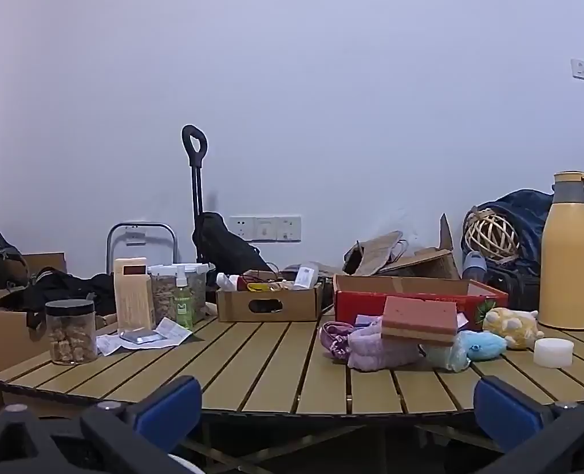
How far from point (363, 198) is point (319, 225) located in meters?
0.182

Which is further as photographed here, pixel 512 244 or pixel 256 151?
pixel 256 151

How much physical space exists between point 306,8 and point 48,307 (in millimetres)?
1431

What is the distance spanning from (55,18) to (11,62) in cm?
30.2

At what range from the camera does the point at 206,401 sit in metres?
0.465

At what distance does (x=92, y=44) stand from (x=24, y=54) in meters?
0.418

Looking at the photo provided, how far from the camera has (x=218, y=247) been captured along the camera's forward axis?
1.305 meters

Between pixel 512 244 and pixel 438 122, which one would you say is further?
pixel 438 122

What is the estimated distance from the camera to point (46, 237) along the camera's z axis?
1.617 meters

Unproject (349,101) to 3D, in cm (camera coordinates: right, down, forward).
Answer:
(20.2, -50.1, 150.4)

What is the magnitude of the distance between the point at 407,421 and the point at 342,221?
113.3 cm

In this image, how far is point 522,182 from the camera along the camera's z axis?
143.1 cm

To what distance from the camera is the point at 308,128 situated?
152.0 cm

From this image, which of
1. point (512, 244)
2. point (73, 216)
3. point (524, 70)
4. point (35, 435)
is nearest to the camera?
point (35, 435)

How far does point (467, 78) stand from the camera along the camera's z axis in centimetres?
145.6

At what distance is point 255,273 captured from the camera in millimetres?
1203

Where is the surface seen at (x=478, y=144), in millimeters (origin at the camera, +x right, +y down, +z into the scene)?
(683, -355, 1452)

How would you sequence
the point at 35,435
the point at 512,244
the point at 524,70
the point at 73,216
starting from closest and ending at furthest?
1. the point at 35,435
2. the point at 512,244
3. the point at 524,70
4. the point at 73,216

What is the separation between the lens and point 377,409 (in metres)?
0.422

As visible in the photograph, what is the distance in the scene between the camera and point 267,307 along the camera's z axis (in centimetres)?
90.4

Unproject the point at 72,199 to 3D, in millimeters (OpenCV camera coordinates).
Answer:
(-915, -171, 1606)

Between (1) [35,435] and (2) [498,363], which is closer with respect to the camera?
(1) [35,435]

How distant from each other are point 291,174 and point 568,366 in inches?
46.51
